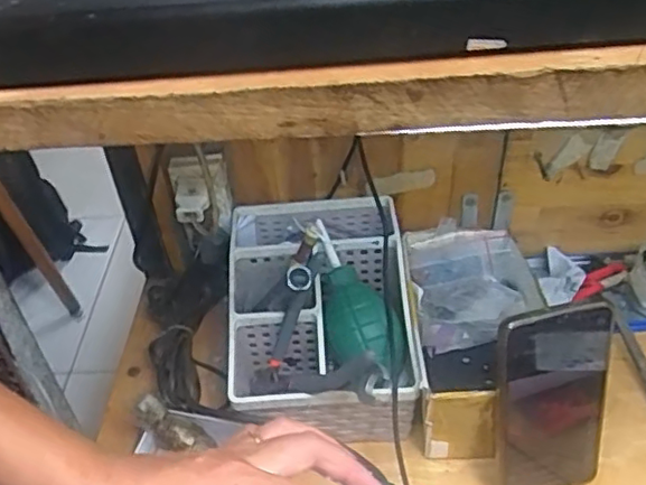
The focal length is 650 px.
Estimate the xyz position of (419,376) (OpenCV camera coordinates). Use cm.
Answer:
(7.1, 10.1, 49.3)

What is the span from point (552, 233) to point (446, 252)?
0.441ft

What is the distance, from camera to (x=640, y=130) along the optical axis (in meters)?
0.574

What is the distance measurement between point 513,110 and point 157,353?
464mm

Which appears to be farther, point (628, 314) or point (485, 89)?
point (628, 314)

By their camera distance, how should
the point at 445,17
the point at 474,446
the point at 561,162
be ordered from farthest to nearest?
1. the point at 561,162
2. the point at 474,446
3. the point at 445,17

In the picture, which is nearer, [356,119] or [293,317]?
[356,119]

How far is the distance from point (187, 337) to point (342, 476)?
0.937 feet

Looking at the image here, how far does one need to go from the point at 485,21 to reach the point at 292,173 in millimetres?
429

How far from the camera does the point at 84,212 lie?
5.921ft

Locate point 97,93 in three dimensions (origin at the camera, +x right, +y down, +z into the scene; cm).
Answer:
(-7.0, -4.6, 20.0)

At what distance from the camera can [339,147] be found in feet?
1.943

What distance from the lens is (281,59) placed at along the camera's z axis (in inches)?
7.84

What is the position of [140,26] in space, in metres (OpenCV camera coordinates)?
(-0.055, -0.065, 0.194)

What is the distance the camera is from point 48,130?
20.6cm

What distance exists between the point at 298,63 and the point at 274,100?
0.044 feet

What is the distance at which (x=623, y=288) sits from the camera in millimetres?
643

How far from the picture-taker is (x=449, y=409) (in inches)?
18.82

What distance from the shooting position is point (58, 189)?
1760mm

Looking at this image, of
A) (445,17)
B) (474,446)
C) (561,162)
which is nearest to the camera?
(445,17)

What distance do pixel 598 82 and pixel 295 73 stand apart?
8.9 cm

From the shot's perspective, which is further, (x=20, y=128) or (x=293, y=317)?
(x=293, y=317)

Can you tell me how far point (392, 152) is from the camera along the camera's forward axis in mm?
605
